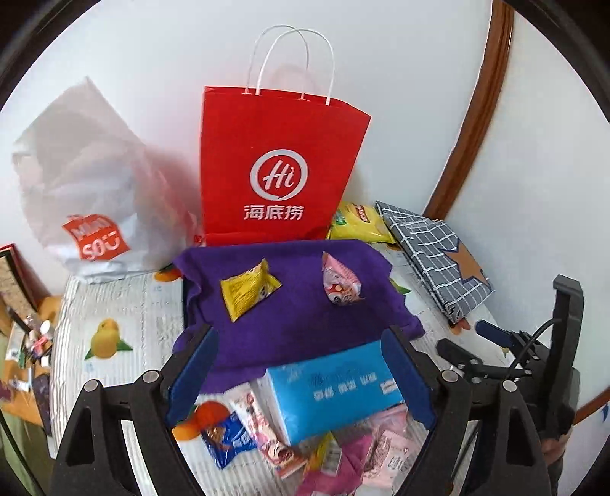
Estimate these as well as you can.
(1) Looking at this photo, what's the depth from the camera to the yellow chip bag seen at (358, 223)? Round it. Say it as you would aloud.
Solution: Forty-eight centimetres.
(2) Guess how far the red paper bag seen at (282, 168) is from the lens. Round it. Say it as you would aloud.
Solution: Thirty-one centimetres.
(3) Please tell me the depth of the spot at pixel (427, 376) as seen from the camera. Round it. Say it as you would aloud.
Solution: Seven centimetres.
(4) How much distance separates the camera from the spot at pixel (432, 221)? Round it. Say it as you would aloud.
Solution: Sixty-three centimetres.
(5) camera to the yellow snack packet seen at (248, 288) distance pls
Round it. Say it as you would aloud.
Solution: Thirty-one centimetres.
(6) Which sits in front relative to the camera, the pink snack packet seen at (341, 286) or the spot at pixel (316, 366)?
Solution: The spot at pixel (316, 366).
